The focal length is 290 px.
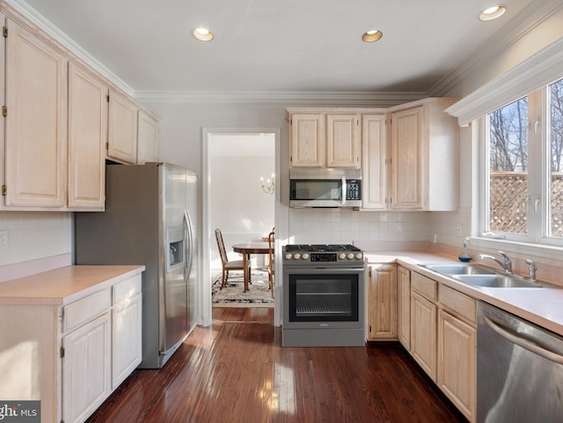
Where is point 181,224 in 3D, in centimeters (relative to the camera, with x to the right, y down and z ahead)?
(-94, 12, 278)

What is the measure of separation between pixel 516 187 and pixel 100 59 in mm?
3700

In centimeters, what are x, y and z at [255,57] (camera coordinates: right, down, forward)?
(-23, -136, 260)

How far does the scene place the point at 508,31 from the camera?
209cm

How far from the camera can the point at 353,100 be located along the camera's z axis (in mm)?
3378

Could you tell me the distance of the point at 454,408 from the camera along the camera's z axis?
193 centimetres

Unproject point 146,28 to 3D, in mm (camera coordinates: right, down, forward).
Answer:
(-996, -1357, 2187)

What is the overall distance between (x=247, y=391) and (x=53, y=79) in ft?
8.12

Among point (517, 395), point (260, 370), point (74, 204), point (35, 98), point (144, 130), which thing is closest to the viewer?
point (517, 395)

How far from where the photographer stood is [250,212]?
6.95 meters

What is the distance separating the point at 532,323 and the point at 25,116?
9.05 feet

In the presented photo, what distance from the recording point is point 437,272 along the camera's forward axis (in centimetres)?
211

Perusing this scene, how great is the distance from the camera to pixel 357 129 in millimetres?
3091

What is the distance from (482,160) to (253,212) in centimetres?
504

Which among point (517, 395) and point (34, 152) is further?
point (34, 152)

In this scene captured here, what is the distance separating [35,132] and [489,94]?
9.98 ft

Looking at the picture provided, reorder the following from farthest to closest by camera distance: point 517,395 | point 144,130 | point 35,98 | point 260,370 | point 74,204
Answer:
point 144,130, point 260,370, point 74,204, point 35,98, point 517,395

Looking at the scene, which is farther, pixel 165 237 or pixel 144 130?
pixel 144 130

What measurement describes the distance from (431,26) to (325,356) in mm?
2824

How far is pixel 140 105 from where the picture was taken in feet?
9.55

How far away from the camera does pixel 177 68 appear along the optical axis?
283 centimetres

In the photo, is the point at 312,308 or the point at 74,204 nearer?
the point at 74,204

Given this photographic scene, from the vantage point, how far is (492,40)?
223cm
